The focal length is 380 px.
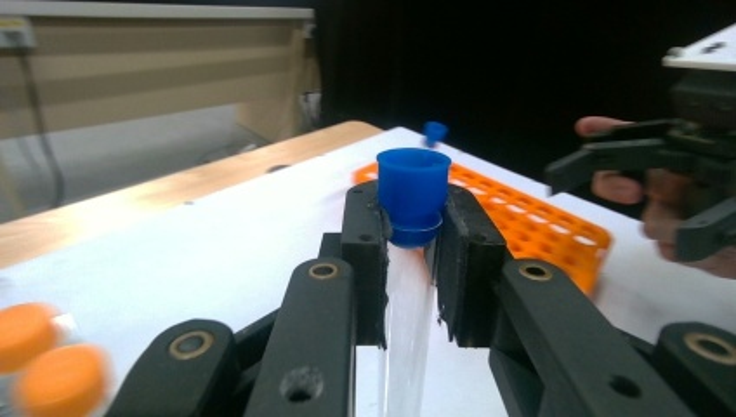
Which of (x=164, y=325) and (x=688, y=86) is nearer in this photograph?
(x=688, y=86)

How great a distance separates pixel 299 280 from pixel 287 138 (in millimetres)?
1976

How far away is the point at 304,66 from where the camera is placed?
5.898 feet

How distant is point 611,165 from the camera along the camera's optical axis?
0.273m

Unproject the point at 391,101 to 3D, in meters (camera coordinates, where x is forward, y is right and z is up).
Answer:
(1.444, 0.091, 0.409)

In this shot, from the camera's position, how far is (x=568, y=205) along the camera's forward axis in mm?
496

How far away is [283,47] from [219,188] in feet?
4.793

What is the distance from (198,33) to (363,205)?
1630 millimetres

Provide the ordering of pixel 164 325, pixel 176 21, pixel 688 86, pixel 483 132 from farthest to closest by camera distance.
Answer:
1. pixel 176 21
2. pixel 483 132
3. pixel 164 325
4. pixel 688 86

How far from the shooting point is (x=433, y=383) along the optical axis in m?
0.263

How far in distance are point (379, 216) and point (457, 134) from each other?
4.111ft

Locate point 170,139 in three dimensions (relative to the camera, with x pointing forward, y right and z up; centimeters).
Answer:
(199.3, -104.5, 36.5)

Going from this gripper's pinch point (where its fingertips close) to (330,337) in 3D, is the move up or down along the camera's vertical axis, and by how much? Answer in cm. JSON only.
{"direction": "down", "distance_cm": 1.8}

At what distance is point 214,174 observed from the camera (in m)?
0.500

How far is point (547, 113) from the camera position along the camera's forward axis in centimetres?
104.6

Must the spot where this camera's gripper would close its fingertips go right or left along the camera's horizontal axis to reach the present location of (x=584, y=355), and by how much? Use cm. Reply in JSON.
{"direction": "right", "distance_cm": 2.1}

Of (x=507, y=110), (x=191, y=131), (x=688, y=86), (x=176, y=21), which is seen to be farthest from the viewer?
(x=191, y=131)

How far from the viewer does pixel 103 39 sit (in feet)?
4.022

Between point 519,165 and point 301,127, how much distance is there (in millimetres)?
1152

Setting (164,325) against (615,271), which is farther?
(615,271)

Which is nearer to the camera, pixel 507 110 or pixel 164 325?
pixel 164 325

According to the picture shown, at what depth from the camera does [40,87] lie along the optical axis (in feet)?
3.833

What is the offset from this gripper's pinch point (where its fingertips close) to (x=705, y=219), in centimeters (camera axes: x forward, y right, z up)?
(8.8, 17.0, -0.4)

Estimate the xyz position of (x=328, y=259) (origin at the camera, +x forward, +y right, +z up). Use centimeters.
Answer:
(7.8, -0.8, -1.1)

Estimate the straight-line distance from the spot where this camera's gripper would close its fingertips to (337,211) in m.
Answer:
0.320

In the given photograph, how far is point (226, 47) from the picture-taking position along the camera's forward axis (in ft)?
5.058

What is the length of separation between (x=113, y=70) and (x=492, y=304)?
1588 millimetres
